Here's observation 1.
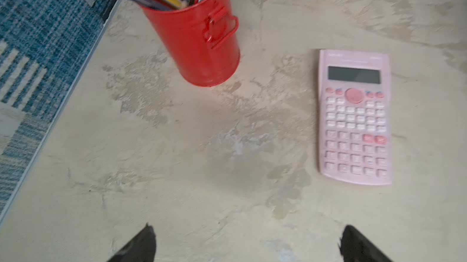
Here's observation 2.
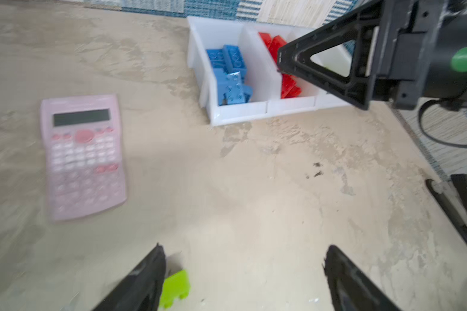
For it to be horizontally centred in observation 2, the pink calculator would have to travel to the right.
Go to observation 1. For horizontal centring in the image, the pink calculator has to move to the left.
